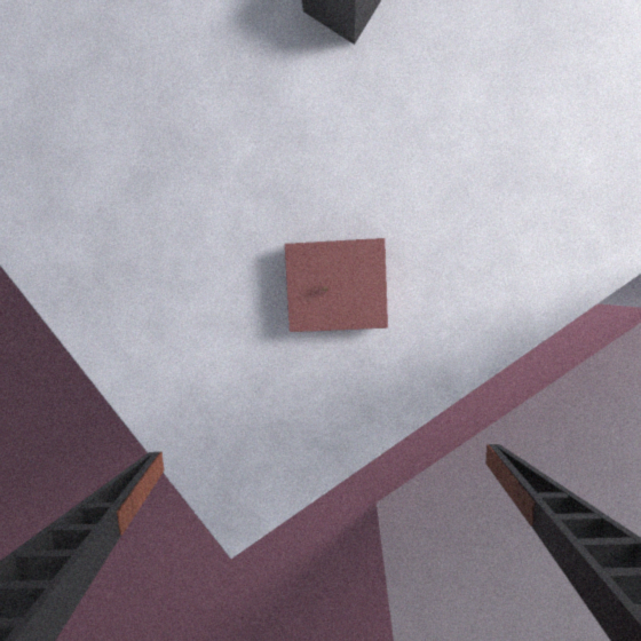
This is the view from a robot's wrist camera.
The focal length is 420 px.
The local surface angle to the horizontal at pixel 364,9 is 90°.
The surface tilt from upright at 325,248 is 90°.
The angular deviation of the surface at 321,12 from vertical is 0°.
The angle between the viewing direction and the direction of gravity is 6°.
